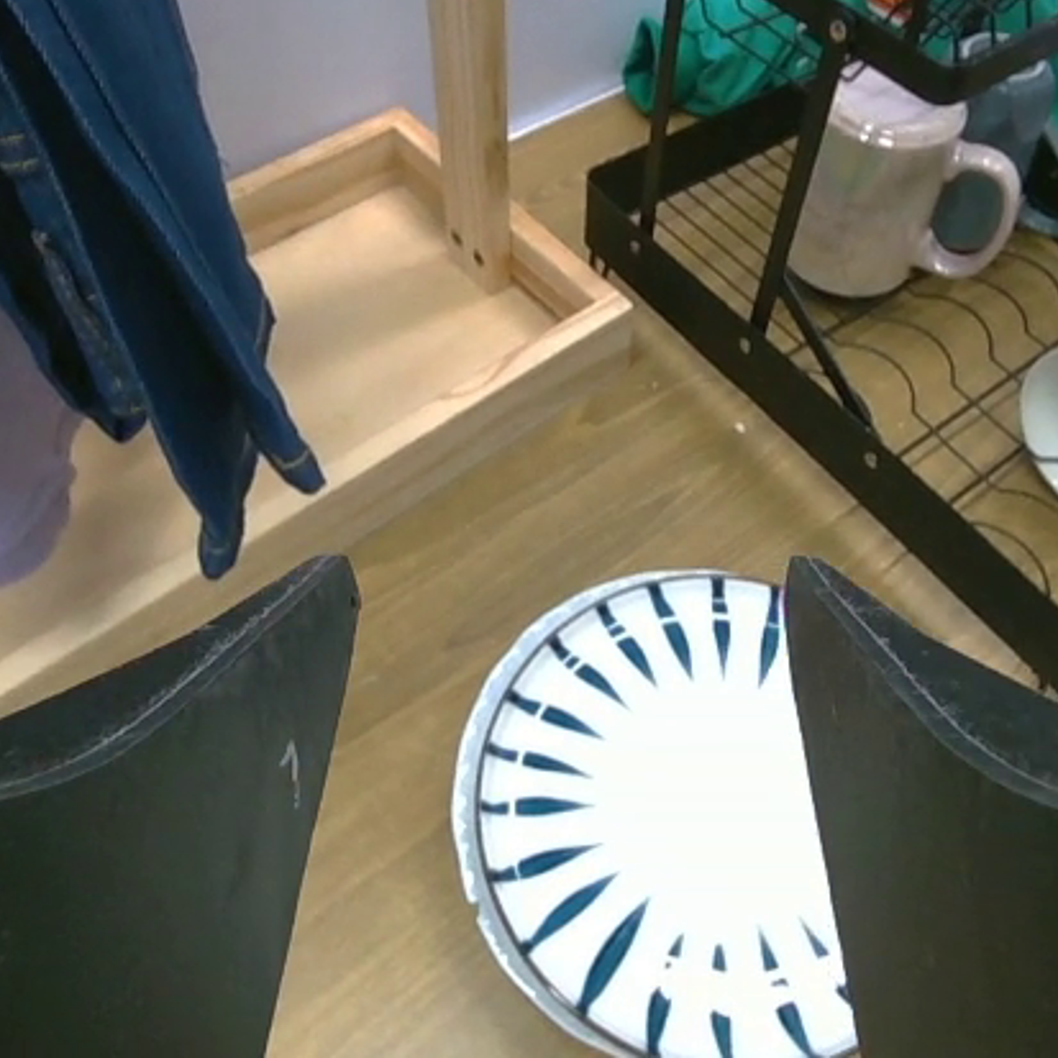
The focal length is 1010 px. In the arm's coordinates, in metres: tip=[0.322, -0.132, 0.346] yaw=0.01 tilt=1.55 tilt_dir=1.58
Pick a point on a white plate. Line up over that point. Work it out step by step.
White plate: pixel (631, 808)
Going straight down, the gripper lands at: (563, 980)
Gap right in the picture ≈ 0.026 m
Gap up in the picture ≈ 0.067 m
Picture right, in the arm's axes = (cos(yaw), sin(yaw)) = (cos(0.01), sin(0.01)) = (1.000, 0.010)
Picture up, in the arm's axes = (-sin(yaw), cos(yaw)) = (-0.010, 1.000)
Move = gap right × picture right + gap up × picture up = 0.026 × (1.000, 0.010) + 0.067 × (-0.010, 1.000) = (0.025, 0.067) m
New position = tip + move = (0.322, -0.132) + (0.025, 0.067) = (0.347, -0.065) m
Distance to move = √(0.025² + 0.067²) = 0.072 m
Lined up already (within 0.02 m)? 0.072 ≥ 0.02, so no
